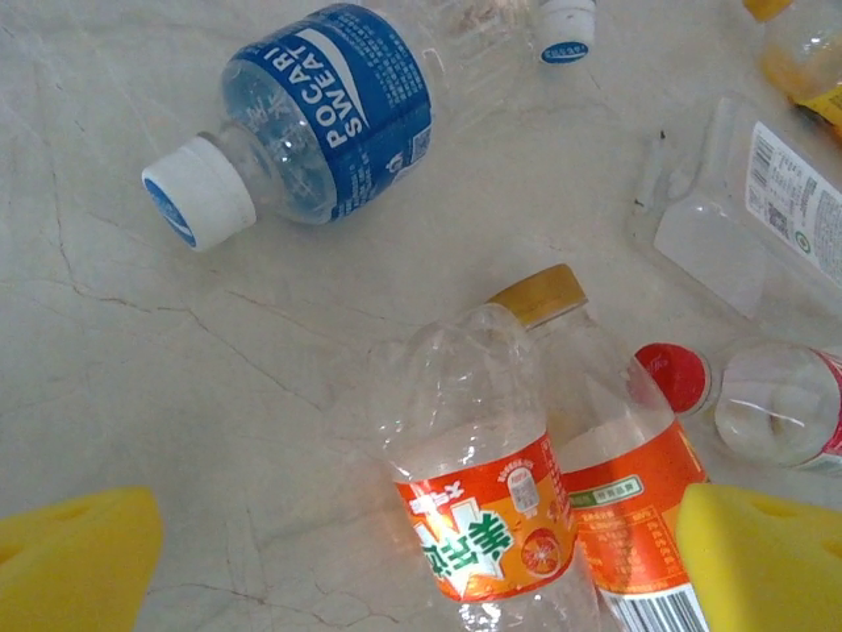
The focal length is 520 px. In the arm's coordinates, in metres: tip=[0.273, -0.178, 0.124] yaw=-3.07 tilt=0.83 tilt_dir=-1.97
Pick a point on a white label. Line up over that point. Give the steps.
White label: pixel (791, 198)
Going straight down, the gripper lands at: (284, 486)
Error right in the picture ~ 0.240 m
Error up in the picture ~ 0.139 m
Picture right, in the arm's axes = (cos(yaw), sin(yaw)) = (cos(-3.07), sin(-3.07)) = (-0.997, -0.072)
Picture up, in the arm's axes = (-sin(yaw), cos(yaw)) = (0.072, -0.997)
Move = error right * picture right + error up * picture up = 0.240 * (-0.997, -0.072) + 0.139 * (0.072, -0.997) = (-0.229, -0.156) m
New position = tip + move = (0.273, -0.178) + (-0.229, -0.156) = (0.044, -0.334) m
Distance to move = sqrt((-0.229)**2 + (-0.156)**2) = 0.277 m
Lined up before the move (within 0.02 m)? 0.277 >= 0.02, so no
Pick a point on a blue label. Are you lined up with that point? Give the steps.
Blue label: pixel (165, 204)
Going straight down, the gripper lands at: (284, 486)
Error right in the picture ~ -0.049 m
Error up in the picture ~ 0.085 m
Picture right, in the arm's axes = (cos(yaw), sin(yaw)) = (cos(-3.07), sin(-3.07)) = (-0.997, -0.072)
Picture up, in the arm's axes = (-sin(yaw), cos(yaw)) = (0.072, -0.997)
Move = error right * picture right + error up * picture up = -0.049 * (-0.997, -0.072) + 0.085 * (0.072, -0.997) = (0.055, -0.081) m
New position = tip + move = (0.273, -0.178) + (0.055, -0.081) = (0.328, -0.259) m
Distance to move = sqrt(0.055**2 + (-0.081)**2) = 0.098 m
Lined up (within 0.02 m)? 0.098 >= 0.02, so no
